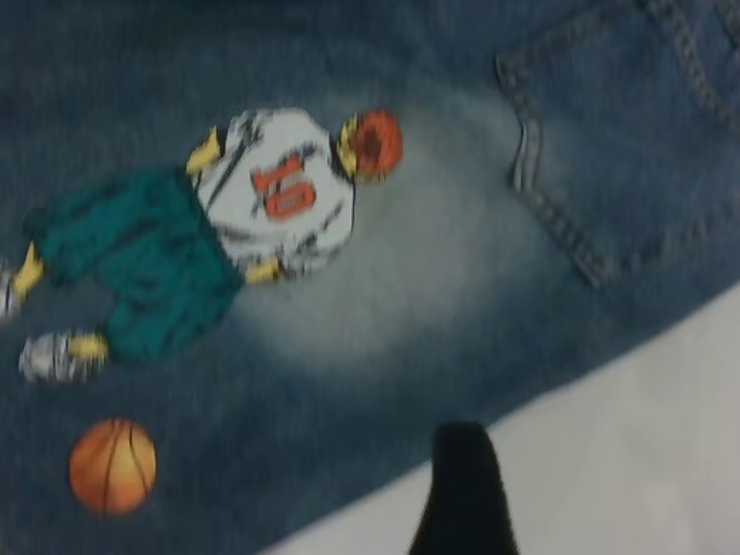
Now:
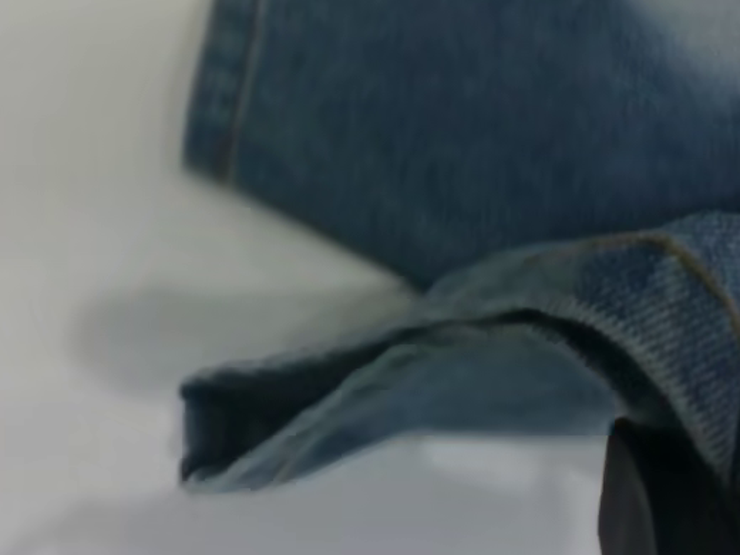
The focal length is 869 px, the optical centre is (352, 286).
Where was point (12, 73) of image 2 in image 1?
out of view
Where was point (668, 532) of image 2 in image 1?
on the gripper
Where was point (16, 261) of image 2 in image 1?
out of view
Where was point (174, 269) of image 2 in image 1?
out of view
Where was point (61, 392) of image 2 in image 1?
out of view
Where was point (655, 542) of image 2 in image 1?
on the gripper
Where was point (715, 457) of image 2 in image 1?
on the gripper
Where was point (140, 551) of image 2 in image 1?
out of view
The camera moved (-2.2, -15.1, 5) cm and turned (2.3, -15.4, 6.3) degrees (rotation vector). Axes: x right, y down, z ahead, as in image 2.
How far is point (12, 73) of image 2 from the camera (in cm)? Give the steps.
In image 1: out of view, so can't triangulate
Estimated depth ~ 25.2 cm
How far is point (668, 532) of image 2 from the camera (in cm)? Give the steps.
In image 1: it moves with the camera, so can't triangulate
Estimated depth ~ 9.6 cm
